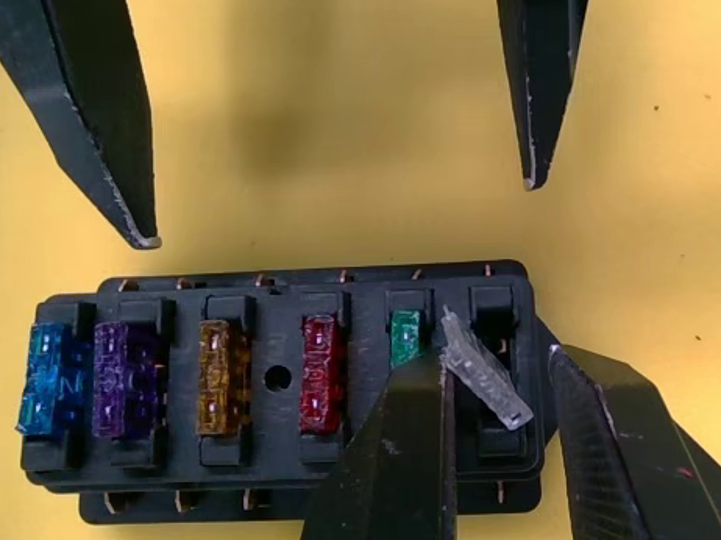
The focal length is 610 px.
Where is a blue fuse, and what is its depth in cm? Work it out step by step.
Location: (53, 395)
Edges: (48, 435), (64, 325)
Apparent size = sqrt((64 - 48)^2 + (435 - 325)^2) = 111 px
Real size ≈ 2.0 cm
Depth = focal length * real size / apparent size = 610 * 2.0 / 111 = 11.0 cm
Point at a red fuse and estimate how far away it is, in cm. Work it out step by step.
Location: (325, 348)
Edges: (320, 434), (325, 316)
Apparent size = sqrt((325 - 320)^2 + (434 - 316)^2) = 118 px
Real size ≈ 2.1 cm
Depth = focal length * real size / apparent size = 610 * 2.1 / 118 = 10.9 cm
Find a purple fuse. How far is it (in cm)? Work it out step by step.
Location: (127, 348)
Edges: (126, 323), (126, 437)
Apparent size = 437 - 323 = 114 px
Real size ≈ 2.1 cm
Depth = focal length * real size / apparent size = 610 * 2.1 / 114 = 11.2 cm
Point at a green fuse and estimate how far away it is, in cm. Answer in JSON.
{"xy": [404, 328], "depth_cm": 11.0}
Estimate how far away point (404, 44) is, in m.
0.148
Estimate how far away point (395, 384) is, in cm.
8.8
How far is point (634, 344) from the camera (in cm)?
13.1
